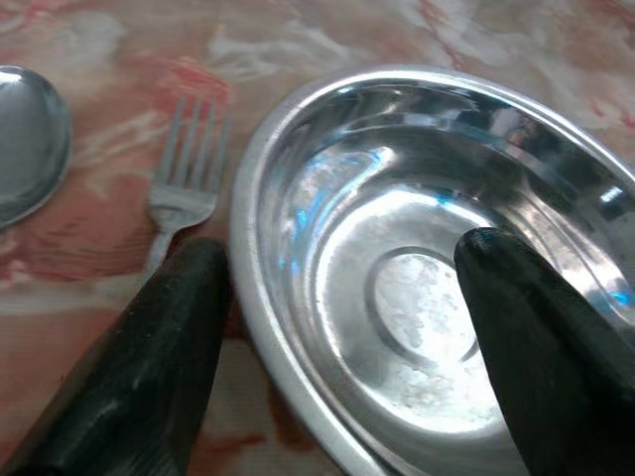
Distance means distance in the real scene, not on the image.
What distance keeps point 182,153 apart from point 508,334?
12.5cm

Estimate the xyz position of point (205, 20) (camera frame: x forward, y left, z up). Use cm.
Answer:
(20.3, 5.9, 11.1)

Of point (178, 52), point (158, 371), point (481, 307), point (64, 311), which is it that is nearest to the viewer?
point (158, 371)

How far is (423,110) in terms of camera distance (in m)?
0.142

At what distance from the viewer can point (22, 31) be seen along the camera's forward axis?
0.168m

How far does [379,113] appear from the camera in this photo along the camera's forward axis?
0.138 metres

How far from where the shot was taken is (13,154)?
120mm

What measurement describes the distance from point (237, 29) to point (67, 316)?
163 millimetres

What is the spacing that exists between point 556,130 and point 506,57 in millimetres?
153

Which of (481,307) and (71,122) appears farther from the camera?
(71,122)

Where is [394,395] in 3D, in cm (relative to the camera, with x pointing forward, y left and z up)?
(12.1, -2.2, -4.8)

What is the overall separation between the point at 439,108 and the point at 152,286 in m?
0.114

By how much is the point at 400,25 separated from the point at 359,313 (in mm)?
203

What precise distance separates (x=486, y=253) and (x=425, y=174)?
0.071 metres

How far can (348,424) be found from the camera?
0.234 ft

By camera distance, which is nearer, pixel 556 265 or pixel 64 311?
pixel 64 311

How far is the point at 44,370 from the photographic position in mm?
102

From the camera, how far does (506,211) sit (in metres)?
0.158

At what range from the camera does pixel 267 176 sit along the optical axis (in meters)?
0.101

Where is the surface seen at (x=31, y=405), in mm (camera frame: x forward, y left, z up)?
(98, 71, -41)

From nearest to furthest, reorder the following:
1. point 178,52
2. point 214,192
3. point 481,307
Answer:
point 481,307, point 214,192, point 178,52

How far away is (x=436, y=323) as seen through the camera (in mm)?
138

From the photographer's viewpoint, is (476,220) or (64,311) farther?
(476,220)
